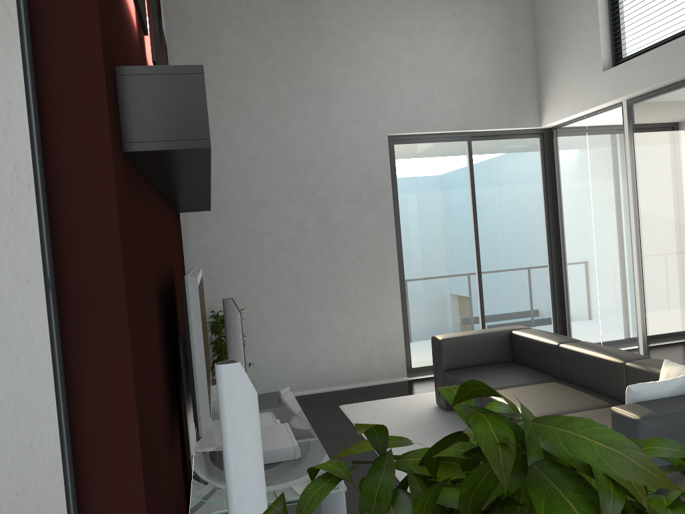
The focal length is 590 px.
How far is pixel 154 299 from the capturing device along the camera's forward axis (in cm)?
271

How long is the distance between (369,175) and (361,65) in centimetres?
118

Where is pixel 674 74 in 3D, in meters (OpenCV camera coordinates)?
(2.73, -1.50, 4.87)

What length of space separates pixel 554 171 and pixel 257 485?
5692 mm

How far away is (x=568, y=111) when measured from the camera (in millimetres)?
6300

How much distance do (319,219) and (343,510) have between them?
382cm

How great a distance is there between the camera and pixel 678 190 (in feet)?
16.8

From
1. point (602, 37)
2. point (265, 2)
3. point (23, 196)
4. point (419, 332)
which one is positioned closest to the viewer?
point (23, 196)

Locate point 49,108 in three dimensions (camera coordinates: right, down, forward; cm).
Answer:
(-89, -45, 180)

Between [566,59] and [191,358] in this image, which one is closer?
[191,358]

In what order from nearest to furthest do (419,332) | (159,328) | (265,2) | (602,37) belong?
(159,328) → (602,37) → (265,2) → (419,332)

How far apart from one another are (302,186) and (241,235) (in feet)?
2.67

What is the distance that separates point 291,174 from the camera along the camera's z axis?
623 centimetres

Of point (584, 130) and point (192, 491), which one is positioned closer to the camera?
point (192, 491)

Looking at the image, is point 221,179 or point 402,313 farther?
point 402,313

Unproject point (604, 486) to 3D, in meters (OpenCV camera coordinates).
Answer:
(0.15, 0.13, 0.34)

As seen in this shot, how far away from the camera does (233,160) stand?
6.10 m

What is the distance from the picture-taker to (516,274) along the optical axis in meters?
6.94

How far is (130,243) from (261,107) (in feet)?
14.3

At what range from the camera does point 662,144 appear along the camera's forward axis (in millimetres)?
5265

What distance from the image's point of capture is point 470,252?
22.3ft

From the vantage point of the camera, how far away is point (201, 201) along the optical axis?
4.45m

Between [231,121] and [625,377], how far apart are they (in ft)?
14.1
